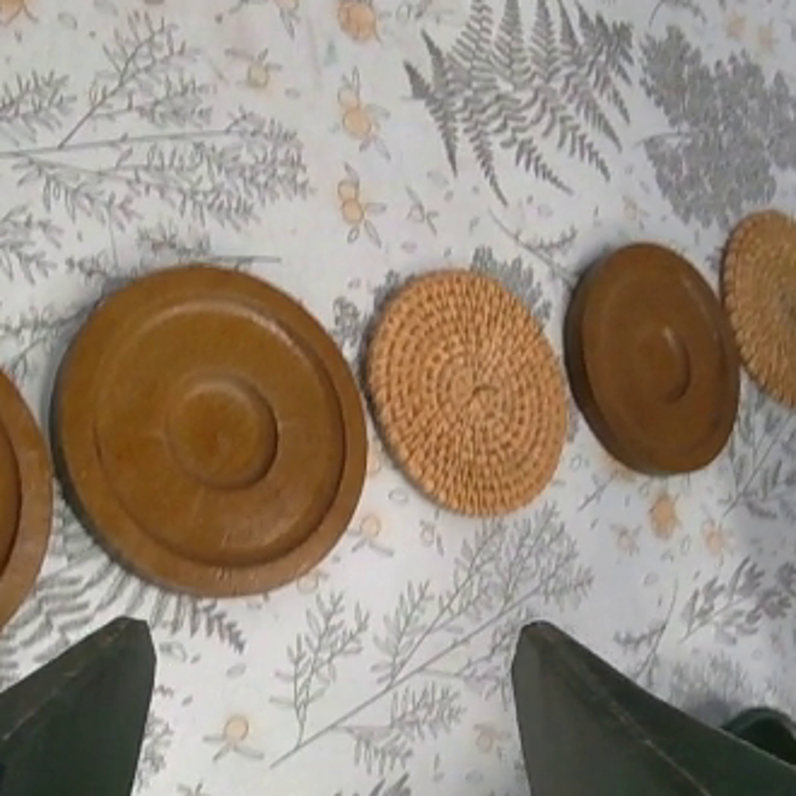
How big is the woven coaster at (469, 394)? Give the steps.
Physical size ≈ 9.7 cm
Edge pixels: (412, 282), (522, 502)
Size in pixels = √((522 − 412)² + (502 − 282)²) = 246 px
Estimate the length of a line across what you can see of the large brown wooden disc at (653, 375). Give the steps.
Physical size ≈ 10.6 cm
Edge pixels: (639, 244), (664, 474)
Size in pixels = √((664 − 639)² + (474 − 244)²) = 231 px
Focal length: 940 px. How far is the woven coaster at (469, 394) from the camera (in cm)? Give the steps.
Depth = focal length × physical size / size in pixels = 940 × 9.7 / 246 = 37.1 cm
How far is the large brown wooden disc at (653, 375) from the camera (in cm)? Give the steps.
Depth = focal length × physical size / size in pixels = 940 × 10.6 / 231 = 43.1 cm
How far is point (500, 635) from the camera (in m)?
0.374
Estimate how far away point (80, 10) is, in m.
0.304
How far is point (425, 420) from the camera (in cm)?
35.6
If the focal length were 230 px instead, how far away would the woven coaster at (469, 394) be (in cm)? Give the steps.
Depth = focal length × physical size / size in pixels = 230 × 9.7 / 246 = 9.1 cm
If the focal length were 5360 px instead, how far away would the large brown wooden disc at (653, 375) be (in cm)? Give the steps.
Depth = focal length × physical size / size in pixels = 5360 × 10.6 / 231 = 246.0 cm
